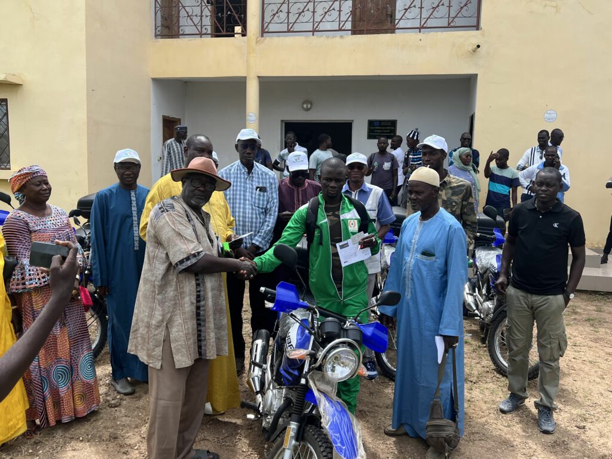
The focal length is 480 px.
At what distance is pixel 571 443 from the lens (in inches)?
141

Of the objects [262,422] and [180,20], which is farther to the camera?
[180,20]

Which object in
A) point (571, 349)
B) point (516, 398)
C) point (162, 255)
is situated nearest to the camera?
point (162, 255)

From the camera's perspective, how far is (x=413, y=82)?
10922mm

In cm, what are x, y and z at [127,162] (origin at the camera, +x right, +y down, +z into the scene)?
(-148, -56, 397)

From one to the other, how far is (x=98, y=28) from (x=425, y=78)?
21.7ft

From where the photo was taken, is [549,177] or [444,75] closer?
[549,177]

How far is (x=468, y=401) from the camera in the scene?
13.6 ft

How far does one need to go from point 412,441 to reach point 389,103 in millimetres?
8901

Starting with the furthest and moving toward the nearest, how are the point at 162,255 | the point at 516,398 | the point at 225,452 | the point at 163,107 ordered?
the point at 163,107
the point at 516,398
the point at 225,452
the point at 162,255

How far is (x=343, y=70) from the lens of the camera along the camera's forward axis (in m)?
9.71

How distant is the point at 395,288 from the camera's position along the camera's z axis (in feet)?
11.7

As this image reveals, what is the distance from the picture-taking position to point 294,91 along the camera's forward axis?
11.5m

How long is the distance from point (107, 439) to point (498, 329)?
357 cm

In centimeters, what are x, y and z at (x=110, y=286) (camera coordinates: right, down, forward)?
(-166, 48, 405)

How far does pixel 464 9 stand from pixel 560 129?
3.63 metres

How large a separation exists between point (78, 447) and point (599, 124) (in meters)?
9.45

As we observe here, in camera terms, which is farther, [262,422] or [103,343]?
[103,343]

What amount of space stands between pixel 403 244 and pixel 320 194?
731mm

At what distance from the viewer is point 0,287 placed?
3303mm

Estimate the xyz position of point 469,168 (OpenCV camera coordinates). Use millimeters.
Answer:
(2275, -844, 6648)

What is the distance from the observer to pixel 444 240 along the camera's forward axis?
321 centimetres

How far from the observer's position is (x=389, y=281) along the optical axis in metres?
3.58
